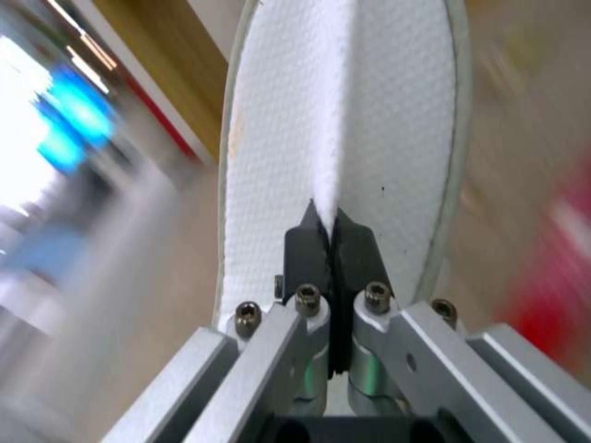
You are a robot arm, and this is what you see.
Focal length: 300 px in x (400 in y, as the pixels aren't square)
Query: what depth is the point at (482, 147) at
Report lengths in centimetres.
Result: 54.1
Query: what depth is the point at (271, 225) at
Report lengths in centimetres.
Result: 16.7
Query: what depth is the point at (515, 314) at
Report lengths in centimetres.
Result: 36.2
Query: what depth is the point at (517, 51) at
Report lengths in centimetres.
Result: 61.5
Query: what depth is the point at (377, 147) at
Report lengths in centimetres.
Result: 14.1
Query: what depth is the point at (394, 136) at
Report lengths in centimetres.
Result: 14.1
